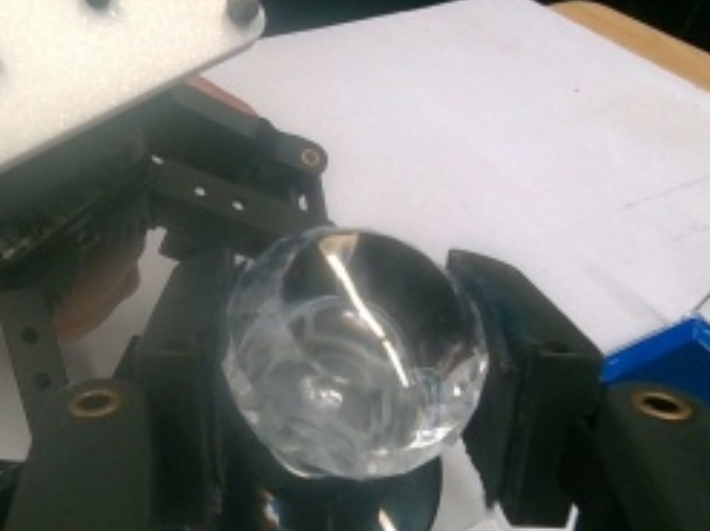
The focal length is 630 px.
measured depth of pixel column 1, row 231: 12.9 cm
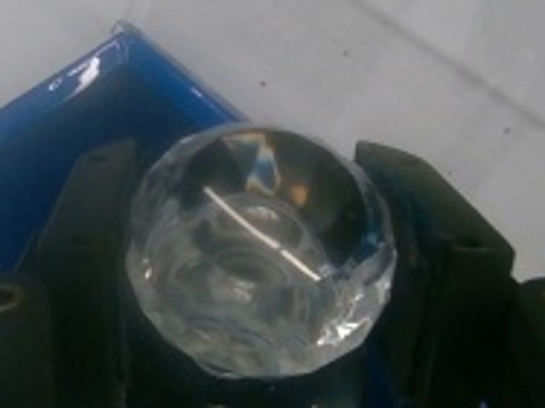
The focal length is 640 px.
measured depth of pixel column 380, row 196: 9.4 cm
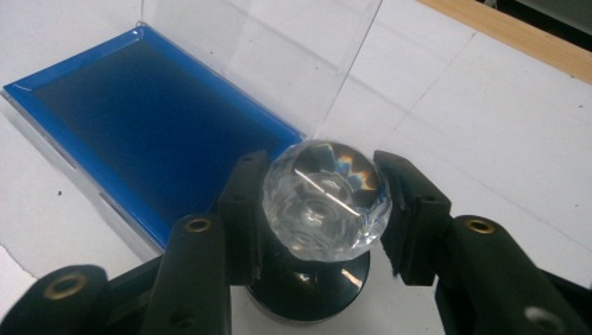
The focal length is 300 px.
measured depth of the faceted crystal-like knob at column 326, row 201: 8.0 cm
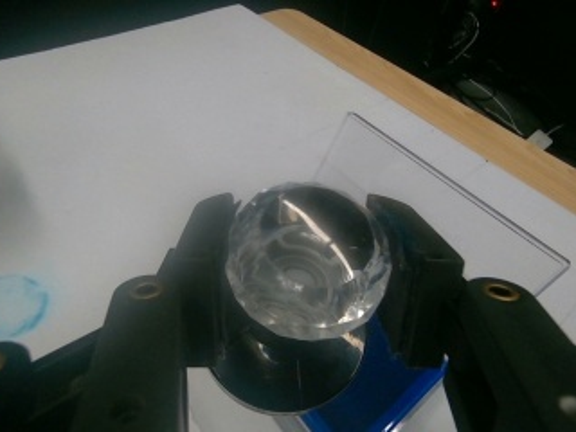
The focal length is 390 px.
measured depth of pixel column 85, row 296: 23.7 cm
